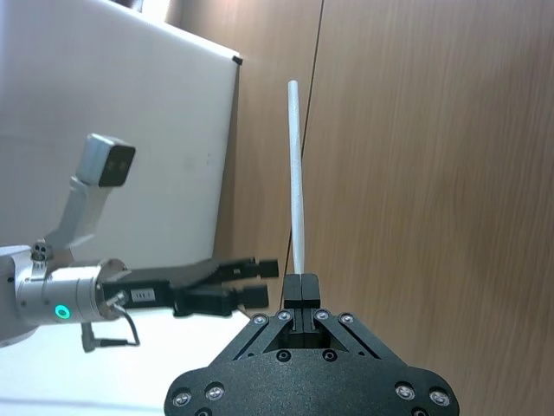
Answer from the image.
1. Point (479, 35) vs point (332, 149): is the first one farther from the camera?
no
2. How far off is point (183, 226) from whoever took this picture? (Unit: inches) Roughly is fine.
39
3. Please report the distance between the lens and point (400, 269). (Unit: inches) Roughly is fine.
20
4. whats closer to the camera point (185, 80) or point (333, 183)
point (333, 183)
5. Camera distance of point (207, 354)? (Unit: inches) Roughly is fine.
26
